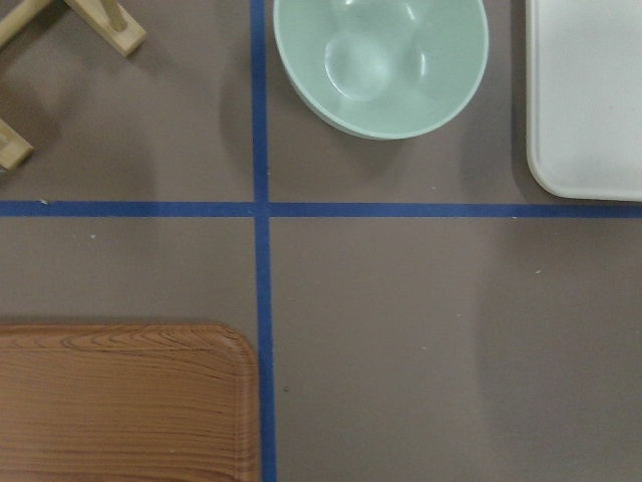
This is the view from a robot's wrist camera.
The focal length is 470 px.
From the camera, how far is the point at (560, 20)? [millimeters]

360 mm

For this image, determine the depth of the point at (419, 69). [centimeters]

31.2 cm

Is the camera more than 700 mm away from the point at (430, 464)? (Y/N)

N

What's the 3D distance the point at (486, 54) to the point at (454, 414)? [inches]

9.7 in

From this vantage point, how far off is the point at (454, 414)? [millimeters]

341 mm

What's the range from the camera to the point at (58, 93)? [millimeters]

296 mm

